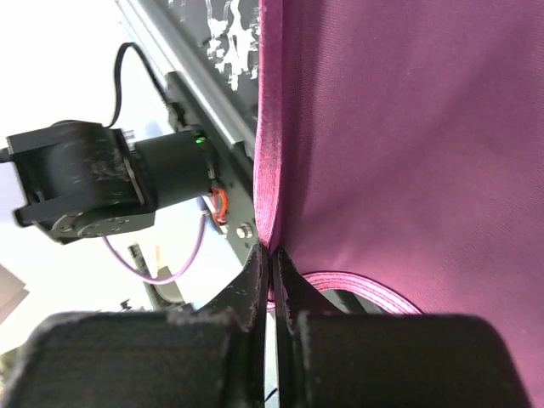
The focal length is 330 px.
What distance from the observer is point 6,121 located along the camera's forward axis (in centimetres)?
50.2

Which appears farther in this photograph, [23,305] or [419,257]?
[23,305]

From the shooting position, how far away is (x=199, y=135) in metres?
0.302

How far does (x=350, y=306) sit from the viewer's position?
0.208m

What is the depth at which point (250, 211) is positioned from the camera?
0.916 feet

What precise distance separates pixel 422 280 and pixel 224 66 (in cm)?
20.2

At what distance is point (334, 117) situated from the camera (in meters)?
0.144

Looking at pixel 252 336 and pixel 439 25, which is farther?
pixel 439 25

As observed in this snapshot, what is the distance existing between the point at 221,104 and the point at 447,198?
19.9 cm

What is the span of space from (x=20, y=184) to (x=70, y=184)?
0.031 meters

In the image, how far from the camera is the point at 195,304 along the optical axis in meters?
0.660

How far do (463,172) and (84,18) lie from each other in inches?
20.98

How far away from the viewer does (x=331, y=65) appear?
0.443 ft

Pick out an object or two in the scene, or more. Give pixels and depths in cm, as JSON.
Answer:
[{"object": "hem", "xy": [270, 153], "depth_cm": 12.7}]

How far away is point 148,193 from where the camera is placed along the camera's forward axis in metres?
0.273

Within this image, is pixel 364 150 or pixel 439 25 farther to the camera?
pixel 364 150

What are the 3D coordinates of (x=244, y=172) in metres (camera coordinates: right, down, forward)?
(-0.026, -0.029, 0.277)

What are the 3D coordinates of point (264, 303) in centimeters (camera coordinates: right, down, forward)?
(-0.3, 2.4, 8.1)
